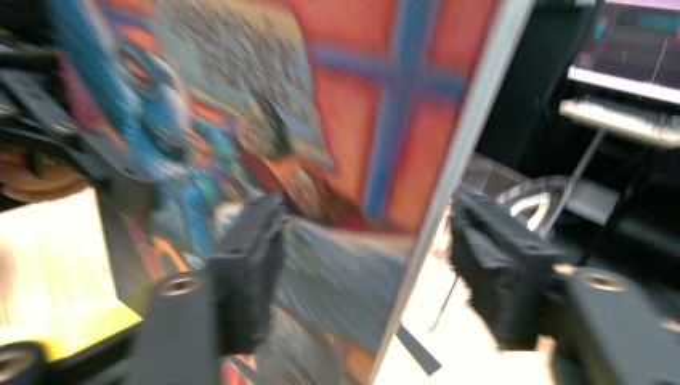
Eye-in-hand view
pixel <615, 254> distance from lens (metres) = 1.79
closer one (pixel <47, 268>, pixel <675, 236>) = pixel <47, 268>
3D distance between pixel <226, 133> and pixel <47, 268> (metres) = 0.29
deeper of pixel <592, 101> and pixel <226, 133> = pixel <592, 101>
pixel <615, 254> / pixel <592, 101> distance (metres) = 0.85
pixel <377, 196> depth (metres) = 0.10
